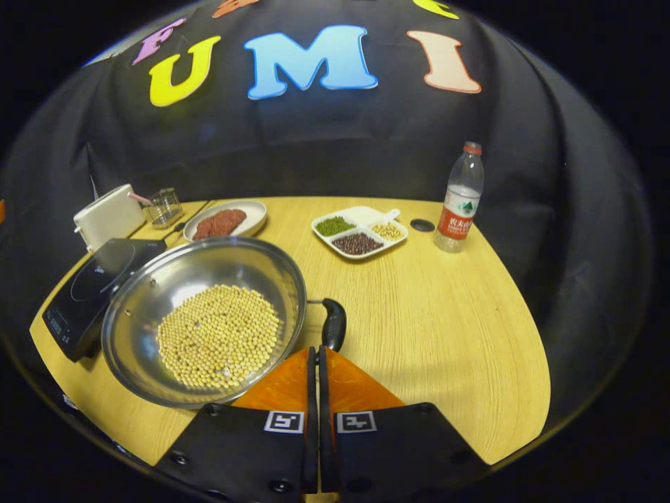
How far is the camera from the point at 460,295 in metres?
0.295

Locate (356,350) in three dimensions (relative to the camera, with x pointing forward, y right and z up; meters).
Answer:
(0.235, 0.027, -0.128)

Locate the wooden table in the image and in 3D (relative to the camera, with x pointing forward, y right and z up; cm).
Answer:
(427, 314), at (27.2, 12.5, -9.4)

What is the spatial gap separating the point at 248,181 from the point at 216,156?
0.153m

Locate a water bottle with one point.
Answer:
(460, 198)

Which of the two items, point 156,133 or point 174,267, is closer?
point 174,267

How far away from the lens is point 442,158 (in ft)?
1.710

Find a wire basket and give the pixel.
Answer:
(165, 205)

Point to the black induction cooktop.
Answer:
(91,283)

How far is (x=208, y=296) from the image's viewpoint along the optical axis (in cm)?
28.8

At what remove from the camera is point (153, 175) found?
0.599 m

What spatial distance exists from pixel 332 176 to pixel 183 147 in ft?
1.767

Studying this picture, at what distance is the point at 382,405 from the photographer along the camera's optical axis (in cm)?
7.5

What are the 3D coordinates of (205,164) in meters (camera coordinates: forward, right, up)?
(0.616, -0.430, 0.341)

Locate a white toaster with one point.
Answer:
[108, 216]

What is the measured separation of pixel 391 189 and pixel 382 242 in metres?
0.293

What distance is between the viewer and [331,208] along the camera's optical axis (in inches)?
22.21

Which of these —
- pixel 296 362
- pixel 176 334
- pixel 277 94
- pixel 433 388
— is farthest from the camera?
pixel 277 94

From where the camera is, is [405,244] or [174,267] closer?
[174,267]

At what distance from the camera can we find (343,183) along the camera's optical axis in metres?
0.620

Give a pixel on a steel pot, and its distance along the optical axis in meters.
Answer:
(169, 279), 0.276 meters

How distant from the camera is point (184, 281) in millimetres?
290

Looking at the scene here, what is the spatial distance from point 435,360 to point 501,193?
581mm
